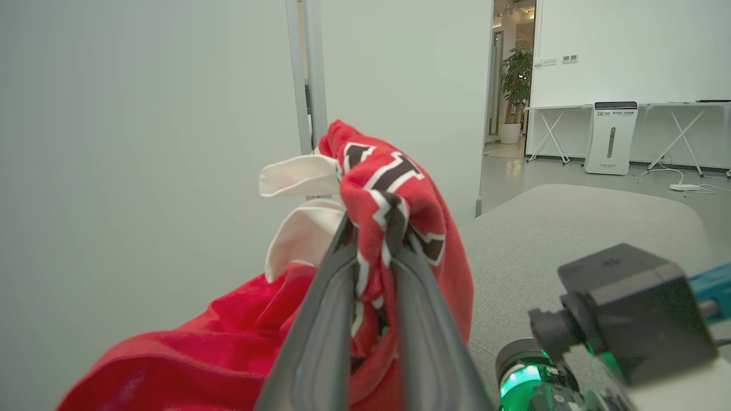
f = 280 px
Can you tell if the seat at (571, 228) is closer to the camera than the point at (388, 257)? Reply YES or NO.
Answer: NO
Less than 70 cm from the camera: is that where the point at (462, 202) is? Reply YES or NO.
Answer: NO
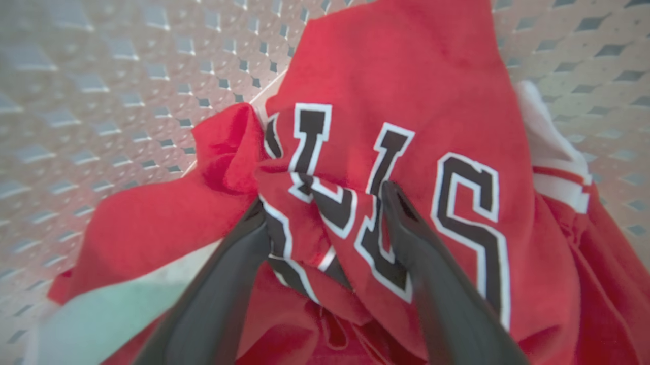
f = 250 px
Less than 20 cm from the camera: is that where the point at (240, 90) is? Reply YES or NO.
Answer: YES
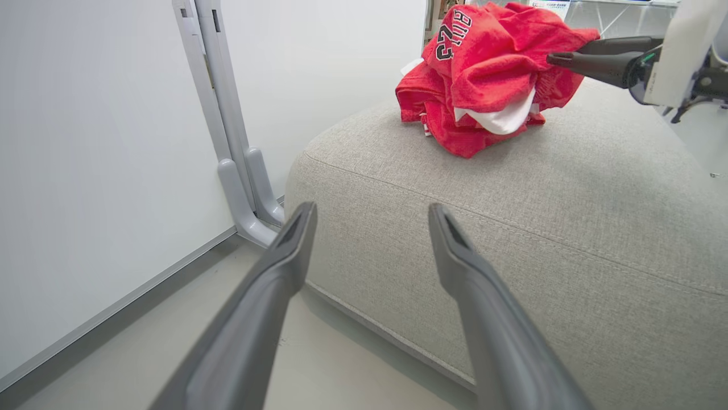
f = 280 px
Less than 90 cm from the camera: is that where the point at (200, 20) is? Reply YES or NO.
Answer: YES
